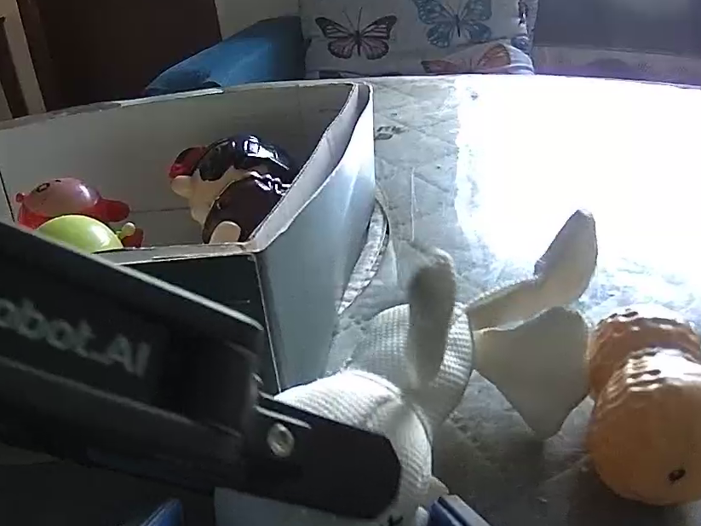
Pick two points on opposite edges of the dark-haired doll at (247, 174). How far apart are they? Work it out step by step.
Physical size ~ 5.0 cm
Endpoints: (189, 209), (285, 152)
Apparent size = sqrt((285 - 189)**2 + (209 - 152)**2) = 112 px
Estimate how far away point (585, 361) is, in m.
0.17
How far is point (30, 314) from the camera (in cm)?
7.8
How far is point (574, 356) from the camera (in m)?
0.17
